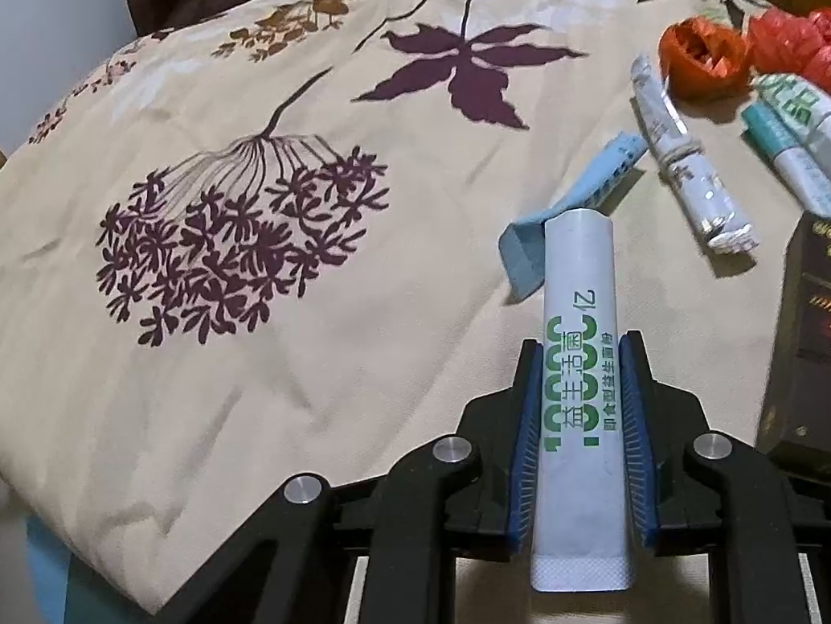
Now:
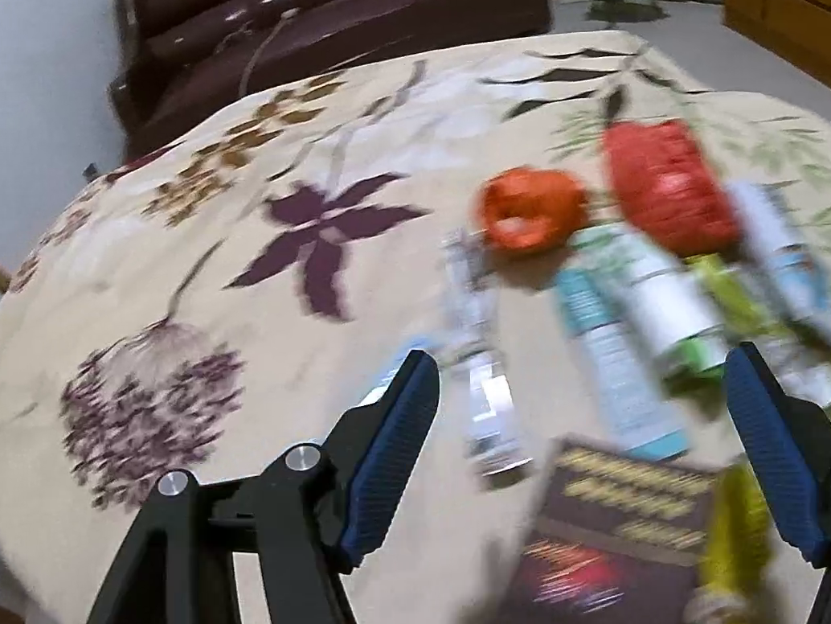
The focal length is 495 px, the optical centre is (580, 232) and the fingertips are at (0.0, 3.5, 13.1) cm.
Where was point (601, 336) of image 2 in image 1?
[797, 155]
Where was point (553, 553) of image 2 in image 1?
out of view
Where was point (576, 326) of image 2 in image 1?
[773, 145]
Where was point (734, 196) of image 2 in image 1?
out of view
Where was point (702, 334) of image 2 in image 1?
out of view
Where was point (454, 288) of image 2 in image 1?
[653, 103]
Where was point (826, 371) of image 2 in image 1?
out of view
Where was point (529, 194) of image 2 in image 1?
[717, 36]
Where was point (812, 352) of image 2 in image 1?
out of view
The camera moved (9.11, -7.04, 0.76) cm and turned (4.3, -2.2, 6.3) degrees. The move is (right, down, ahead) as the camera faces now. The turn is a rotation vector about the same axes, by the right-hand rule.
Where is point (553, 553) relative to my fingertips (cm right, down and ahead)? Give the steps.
Same point in image 1: out of view, so can't triangulate
Depth by eye ≈ 12.2 cm
Right of the camera ≈ -0.8 cm
Down from the camera ≈ 9.4 cm
Offset = (right, down, depth) − fingertips = (-0.8, 9.4, 12.2) − (0.0, 3.5, 13.1) = (-0.8, 5.9, -0.9) cm
Between the fingers? no
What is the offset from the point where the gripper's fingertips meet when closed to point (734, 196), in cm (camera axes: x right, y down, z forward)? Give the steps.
Same point in image 1: out of view, so can't triangulate
Depth by eye ≈ 23.0 cm
Right of the camera ≈ 7.4 cm
Down from the camera ≈ -1.7 cm
Offset = (right, down, depth) − fingertips = (7.4, -1.7, 23.0) − (0.0, 3.5, 13.1) = (7.4, -5.2, 9.9) cm
Between the fingers? no
